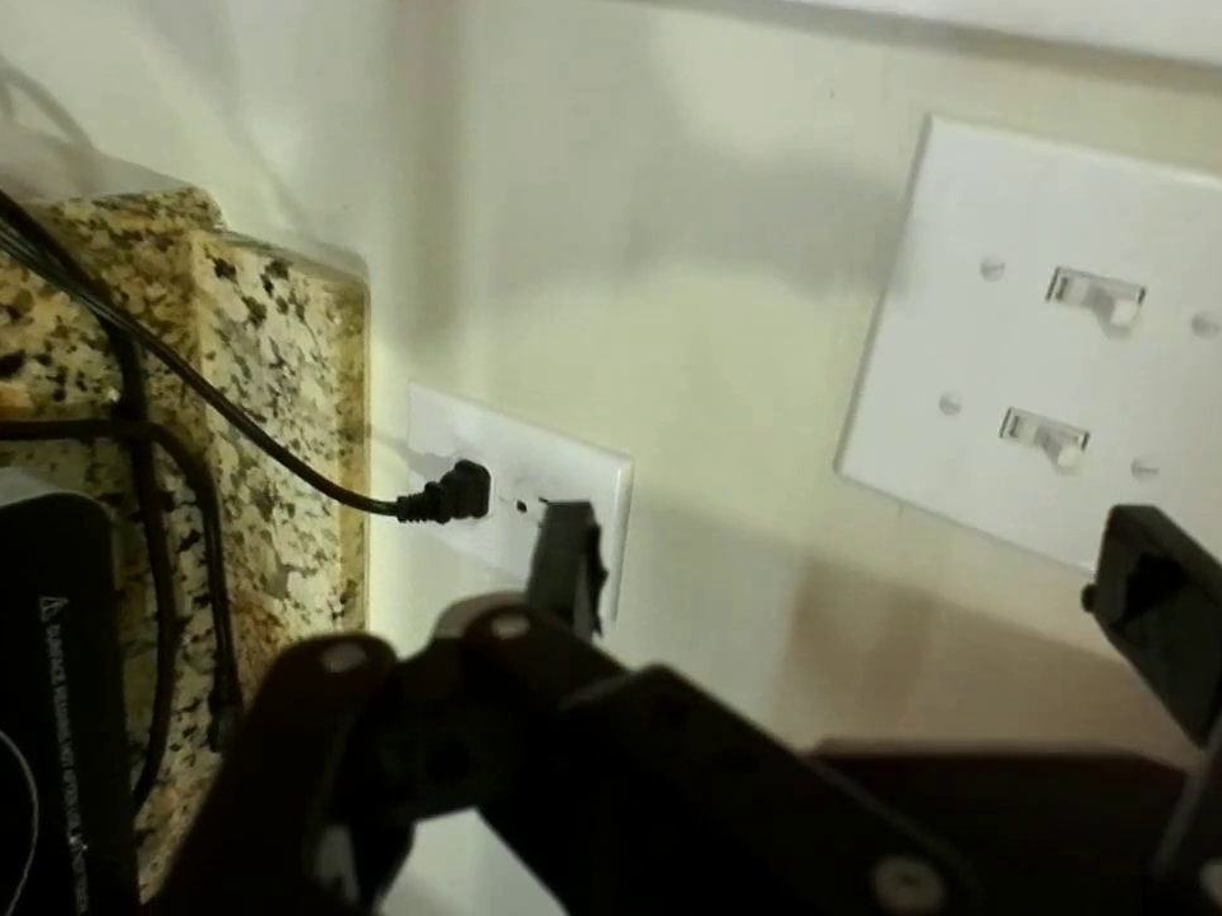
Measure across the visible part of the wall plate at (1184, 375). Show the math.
True size: about 12.2 cm
Edge pixels: (1060, 559), (1165, 165)
Size in pixels = sqrt((1165 - 1060)^2 + (559 - 165)^2) = 408 px
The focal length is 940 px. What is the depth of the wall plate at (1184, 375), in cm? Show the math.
Depth = focal length * true size / size in pixels = 940 * 12.2 / 408 = 28.1 cm
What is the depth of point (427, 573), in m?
0.482
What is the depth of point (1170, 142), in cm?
25.4
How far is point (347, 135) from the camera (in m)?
0.411
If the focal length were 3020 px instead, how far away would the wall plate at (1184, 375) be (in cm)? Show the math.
Depth = focal length * true size / size in pixels = 3020 * 12.2 / 408 = 90.3 cm
